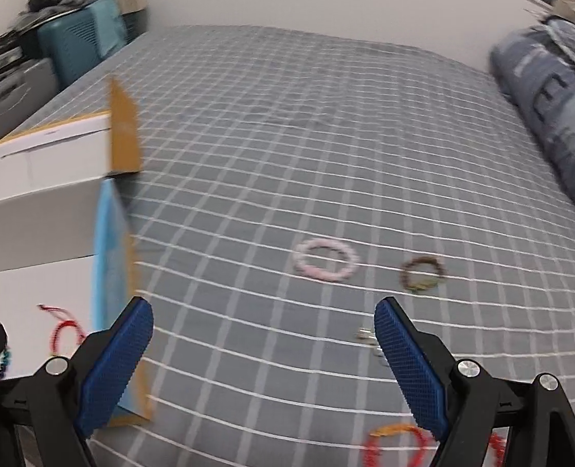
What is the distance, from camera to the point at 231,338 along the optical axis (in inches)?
12.36

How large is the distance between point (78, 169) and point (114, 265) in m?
0.328

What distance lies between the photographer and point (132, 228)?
15.81 inches

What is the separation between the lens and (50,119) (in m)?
0.638

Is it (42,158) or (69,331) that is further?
(42,158)

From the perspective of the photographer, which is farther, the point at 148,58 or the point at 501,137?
the point at 148,58

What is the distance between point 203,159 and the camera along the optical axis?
531 mm

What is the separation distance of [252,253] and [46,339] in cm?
28.2

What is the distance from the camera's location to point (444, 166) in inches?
22.87

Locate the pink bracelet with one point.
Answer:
(325, 258)

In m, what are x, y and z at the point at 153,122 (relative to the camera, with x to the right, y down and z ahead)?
(-0.298, -0.247, 0.630)

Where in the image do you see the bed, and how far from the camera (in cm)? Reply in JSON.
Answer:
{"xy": [310, 151], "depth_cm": 57.3}

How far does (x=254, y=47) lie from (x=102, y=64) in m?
0.550

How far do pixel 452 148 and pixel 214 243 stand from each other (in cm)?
56.8

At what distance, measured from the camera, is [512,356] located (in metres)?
0.300

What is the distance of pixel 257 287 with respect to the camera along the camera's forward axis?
35.8 cm

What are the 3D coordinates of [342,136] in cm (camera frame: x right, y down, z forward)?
(11.6, -20.0, 62.7)

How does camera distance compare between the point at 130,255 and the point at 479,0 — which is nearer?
the point at 130,255

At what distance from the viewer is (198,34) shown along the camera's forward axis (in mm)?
987
